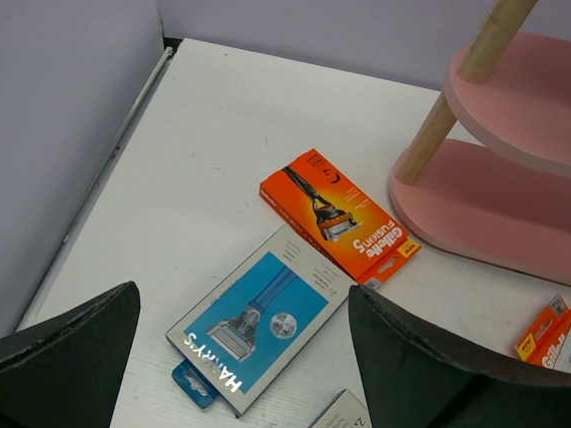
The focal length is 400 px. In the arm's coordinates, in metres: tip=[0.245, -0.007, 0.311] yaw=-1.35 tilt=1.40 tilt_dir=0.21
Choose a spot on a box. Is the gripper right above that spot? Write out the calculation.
Box: at (241, 335)
Where the gripper would land: (240, 396)
Offset right in the image ≈ 0.000 m
Offset up in the image ≈ 0.059 m
Image right, in the arm's axes = (cos(yaw), sin(yaw)) = (cos(-1.35), sin(-1.35)) = (0.219, -0.976)
Image up, in the arm's axes = (-sin(yaw), cos(yaw)) = (0.976, 0.219)
Move = offset right · image right + offset up · image up = 0.000 · (0.219, -0.976) + 0.059 · (0.976, 0.219) = (0.058, 0.013) m
Goal = tip + move = (0.245, -0.007) + (0.058, 0.013) = (0.303, 0.006) m
Distance to move = √(0.058² + 0.013²) = 0.059 m
Lined up (within 0.02 m)? 0.059 ≥ 0.02, so no
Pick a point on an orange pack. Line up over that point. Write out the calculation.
Orange pack: at (311, 192)
Where the gripper would land: (240, 396)
Offset right in the image ≈ 0.082 m
Offset up in the image ≈ 0.249 m
Image right, in the arm's axes = (cos(yaw), sin(yaw)) = (cos(-1.35), sin(-1.35)) = (0.219, -0.976)
Image up, in the arm's axes = (-sin(yaw), cos(yaw)) = (0.976, 0.219)
Move = offset right · image right + offset up · image up = 0.082 · (0.219, -0.976) + 0.249 · (0.976, 0.219) = (0.261, -0.026) m
Goal = tip + move = (0.245, -0.007) + (0.261, -0.026) = (0.506, -0.033) m
Distance to move = √(0.261² + (-0.026)²) = 0.262 m
Lined up before moving (within 0.02 m)? 0.262 ≥ 0.02, so no
